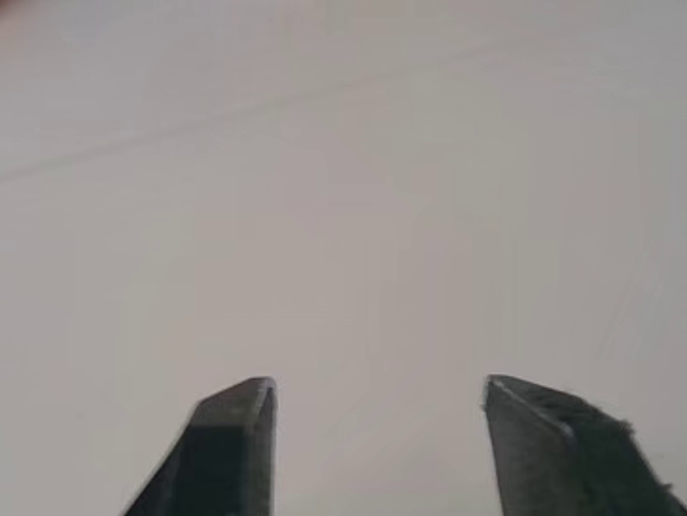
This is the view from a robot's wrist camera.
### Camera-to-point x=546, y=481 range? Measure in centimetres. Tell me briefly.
From where the picture was taken, point x=546, y=481 is about 7.5 centimetres away.

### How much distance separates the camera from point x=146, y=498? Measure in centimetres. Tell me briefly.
In this image, the depth of point x=146, y=498 is roughly 6.9 centimetres.

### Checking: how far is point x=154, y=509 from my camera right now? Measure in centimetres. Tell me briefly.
Looking through the camera, point x=154, y=509 is about 6.7 centimetres away.

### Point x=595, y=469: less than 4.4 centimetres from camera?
No.

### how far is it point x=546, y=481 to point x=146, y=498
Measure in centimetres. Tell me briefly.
Taking depth into account, point x=546, y=481 and point x=146, y=498 are 4.0 centimetres apart.

